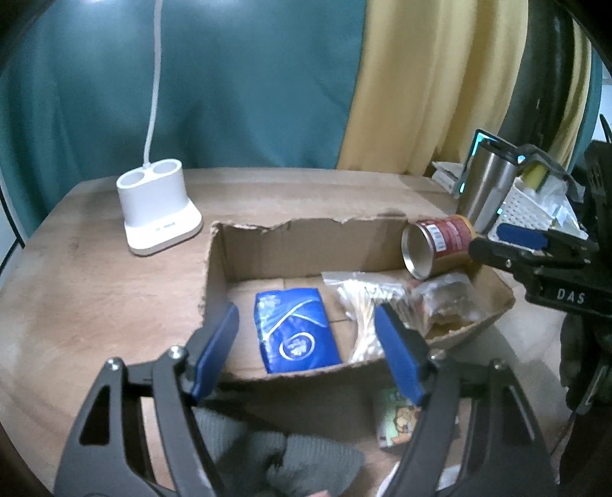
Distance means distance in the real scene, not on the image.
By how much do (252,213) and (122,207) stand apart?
17.9 cm

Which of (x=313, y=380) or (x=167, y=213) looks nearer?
(x=313, y=380)

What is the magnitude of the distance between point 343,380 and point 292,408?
4.5 centimetres

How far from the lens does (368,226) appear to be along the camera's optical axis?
210 mm

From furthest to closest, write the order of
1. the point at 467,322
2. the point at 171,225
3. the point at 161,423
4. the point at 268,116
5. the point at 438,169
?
the point at 438,169 > the point at 268,116 > the point at 171,225 > the point at 467,322 > the point at 161,423

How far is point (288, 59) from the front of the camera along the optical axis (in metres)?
0.283

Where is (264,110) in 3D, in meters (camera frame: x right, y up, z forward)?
(-0.070, 0.232, 0.347)

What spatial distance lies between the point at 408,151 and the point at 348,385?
466mm

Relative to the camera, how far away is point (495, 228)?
1.055 feet

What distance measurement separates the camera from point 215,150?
0.385 m

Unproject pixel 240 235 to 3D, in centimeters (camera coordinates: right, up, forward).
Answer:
(-5.3, 1.0, 18.7)

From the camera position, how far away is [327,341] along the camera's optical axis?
16.4cm

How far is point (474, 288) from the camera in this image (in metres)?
0.182

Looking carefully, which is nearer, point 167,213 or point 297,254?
point 297,254

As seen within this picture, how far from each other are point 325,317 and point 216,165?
0.365m

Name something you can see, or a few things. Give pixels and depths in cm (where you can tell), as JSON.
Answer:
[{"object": "grey knitted cloth", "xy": [291, 455]}, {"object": "small colourful printed packet", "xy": [396, 421], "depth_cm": 11.7}, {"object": "flat blue tissue pack", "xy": [297, 329], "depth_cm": 16.4}]

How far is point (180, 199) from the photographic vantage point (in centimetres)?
26.8

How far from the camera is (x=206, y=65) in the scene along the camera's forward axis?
0.264 m
